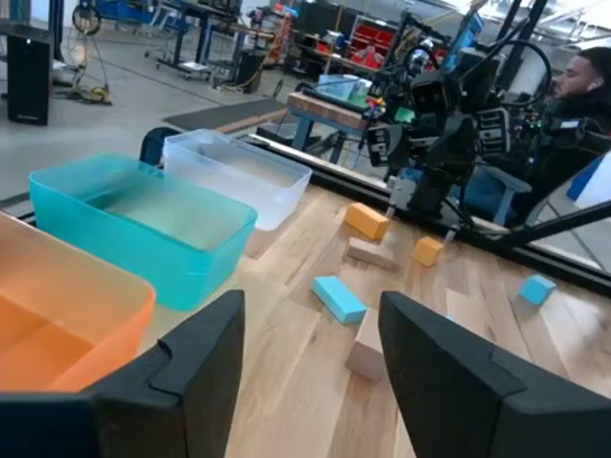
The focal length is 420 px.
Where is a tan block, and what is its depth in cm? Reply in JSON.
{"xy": [372, 253], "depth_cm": 56.0}
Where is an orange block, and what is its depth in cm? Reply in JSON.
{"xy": [363, 219], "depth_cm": 63.3}
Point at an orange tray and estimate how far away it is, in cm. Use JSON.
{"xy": [0, 312], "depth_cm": 30.8}
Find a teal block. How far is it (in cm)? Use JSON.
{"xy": [340, 300], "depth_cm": 42.8}
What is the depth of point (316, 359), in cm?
36.0
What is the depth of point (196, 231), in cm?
47.8
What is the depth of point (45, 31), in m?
3.056
